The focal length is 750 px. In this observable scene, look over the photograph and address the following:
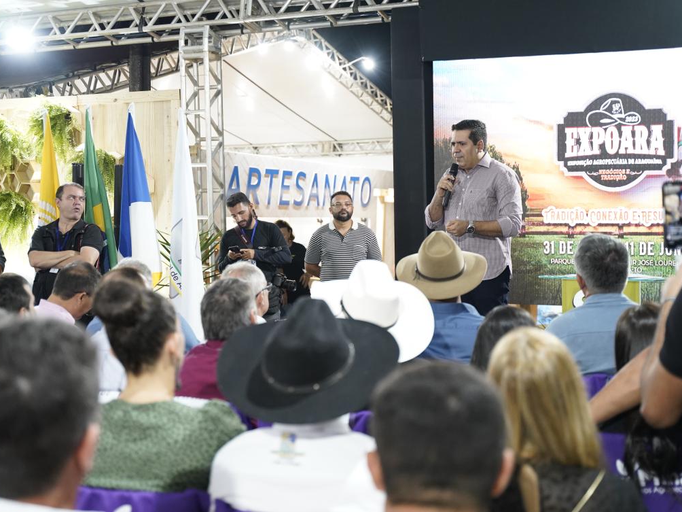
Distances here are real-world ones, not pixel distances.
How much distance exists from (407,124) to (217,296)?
391 cm

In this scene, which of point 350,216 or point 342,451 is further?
point 350,216

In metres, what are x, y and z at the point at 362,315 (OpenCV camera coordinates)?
(0.08, 0.21, 2.70)

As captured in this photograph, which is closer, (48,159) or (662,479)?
(662,479)

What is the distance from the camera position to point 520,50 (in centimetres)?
565

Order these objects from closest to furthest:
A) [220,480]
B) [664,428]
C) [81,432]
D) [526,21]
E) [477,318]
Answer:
1. [81,432]
2. [220,480]
3. [664,428]
4. [477,318]
5. [526,21]

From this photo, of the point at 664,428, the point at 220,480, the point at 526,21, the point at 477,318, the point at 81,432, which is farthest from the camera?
the point at 526,21

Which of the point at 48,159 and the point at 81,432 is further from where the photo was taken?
the point at 48,159

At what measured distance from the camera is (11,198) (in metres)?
8.18

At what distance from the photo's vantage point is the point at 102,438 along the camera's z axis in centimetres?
160

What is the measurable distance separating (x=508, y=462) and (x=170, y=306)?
1.05 metres

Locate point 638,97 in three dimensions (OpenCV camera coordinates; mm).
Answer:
(2237, -1191, 5676)

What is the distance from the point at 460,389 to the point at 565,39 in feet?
17.1

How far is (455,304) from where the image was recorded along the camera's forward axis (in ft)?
9.81

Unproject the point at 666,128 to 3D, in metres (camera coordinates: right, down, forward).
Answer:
(2.44, -0.96, 5.64)

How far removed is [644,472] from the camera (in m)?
1.92

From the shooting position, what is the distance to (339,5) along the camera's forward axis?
7.59m

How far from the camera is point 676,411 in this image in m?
1.63

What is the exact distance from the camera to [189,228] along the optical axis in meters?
4.63

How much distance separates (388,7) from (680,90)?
8.37 ft

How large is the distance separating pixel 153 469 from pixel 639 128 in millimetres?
5064

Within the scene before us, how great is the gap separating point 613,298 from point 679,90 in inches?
145

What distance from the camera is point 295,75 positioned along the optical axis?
12155 millimetres
